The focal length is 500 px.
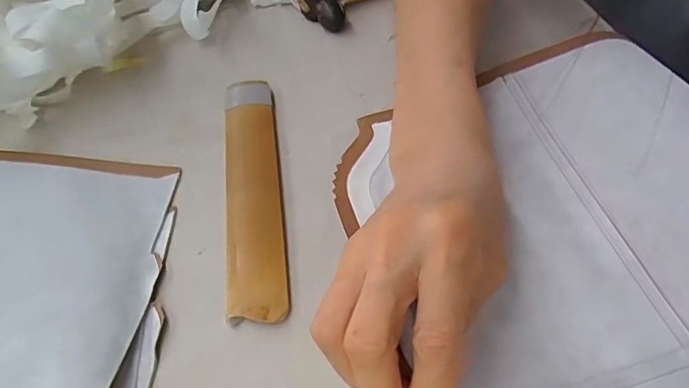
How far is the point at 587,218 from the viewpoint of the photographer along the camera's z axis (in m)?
0.27

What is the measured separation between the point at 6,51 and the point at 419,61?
9.95 inches

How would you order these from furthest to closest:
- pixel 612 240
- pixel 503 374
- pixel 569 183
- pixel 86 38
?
pixel 86 38 → pixel 569 183 → pixel 612 240 → pixel 503 374

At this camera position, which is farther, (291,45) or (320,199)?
(291,45)

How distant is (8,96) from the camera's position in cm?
29.9

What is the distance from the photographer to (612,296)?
24.0cm

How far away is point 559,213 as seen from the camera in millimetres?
271

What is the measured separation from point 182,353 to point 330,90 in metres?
0.20

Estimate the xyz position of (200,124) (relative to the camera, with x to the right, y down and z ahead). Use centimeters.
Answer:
(-9.7, -4.7, 33.4)

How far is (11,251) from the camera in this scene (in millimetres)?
259

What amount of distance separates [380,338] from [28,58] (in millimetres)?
270

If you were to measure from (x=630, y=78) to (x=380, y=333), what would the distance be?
0.25 metres

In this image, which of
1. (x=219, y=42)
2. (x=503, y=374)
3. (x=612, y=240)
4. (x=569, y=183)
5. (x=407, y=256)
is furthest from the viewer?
(x=219, y=42)

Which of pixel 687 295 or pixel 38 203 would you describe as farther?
pixel 38 203

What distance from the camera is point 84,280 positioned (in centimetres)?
24.9

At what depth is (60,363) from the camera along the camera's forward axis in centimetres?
21.7

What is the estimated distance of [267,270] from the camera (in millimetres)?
251

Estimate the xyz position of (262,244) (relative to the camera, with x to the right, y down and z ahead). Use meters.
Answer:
(-0.043, 0.027, 0.261)

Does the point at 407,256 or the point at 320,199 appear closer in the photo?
the point at 407,256

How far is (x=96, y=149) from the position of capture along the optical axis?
0.31 metres

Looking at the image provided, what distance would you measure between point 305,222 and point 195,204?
6.6cm

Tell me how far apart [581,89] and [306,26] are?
0.691ft

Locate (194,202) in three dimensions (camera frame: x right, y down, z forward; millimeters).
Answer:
(-87, 5, 289)
